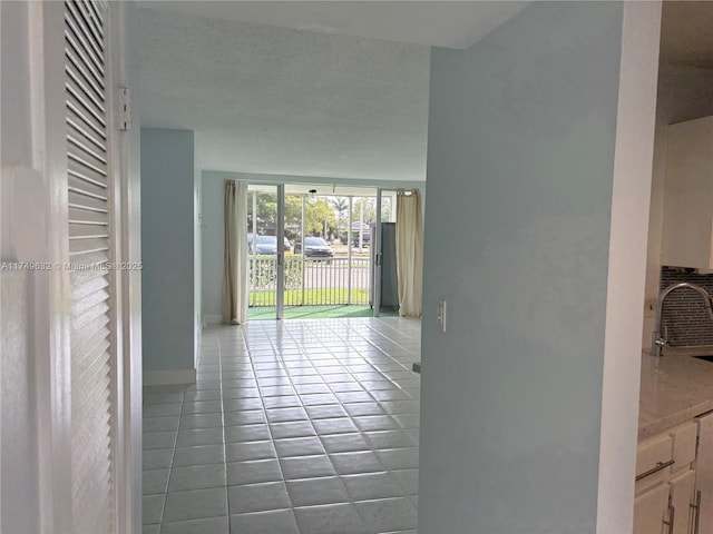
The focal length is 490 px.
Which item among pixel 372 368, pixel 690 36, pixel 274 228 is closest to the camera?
pixel 690 36

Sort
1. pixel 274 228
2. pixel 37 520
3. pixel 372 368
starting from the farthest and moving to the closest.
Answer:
1. pixel 274 228
2. pixel 372 368
3. pixel 37 520

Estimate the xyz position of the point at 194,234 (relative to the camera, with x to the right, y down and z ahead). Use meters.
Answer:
(-1.48, -0.30, 4.51)

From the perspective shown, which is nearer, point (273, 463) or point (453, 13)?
point (453, 13)

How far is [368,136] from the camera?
435 centimetres

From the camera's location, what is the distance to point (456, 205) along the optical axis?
1.74 m

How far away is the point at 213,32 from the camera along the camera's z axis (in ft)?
7.10

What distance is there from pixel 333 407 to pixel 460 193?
2.62 meters

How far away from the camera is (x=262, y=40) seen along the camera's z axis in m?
2.23

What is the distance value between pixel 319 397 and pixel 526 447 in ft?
9.58

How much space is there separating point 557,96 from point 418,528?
1722mm

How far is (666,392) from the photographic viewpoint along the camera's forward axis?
176 cm

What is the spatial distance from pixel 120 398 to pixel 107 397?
0.09 metres

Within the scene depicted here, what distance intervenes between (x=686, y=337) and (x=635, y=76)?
199 cm

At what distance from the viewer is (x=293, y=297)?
9.09 metres

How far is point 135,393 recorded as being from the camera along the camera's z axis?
4.04ft

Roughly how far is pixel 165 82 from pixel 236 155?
2.72m

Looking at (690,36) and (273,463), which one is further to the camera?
(273,463)

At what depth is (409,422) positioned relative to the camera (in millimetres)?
3633

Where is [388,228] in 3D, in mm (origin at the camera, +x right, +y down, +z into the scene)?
(536, -648, 8320)

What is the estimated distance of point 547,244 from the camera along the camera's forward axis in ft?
4.11

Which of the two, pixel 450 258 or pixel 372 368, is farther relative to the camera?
pixel 372 368

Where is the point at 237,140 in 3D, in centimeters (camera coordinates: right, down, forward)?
(-113, -120, 470)
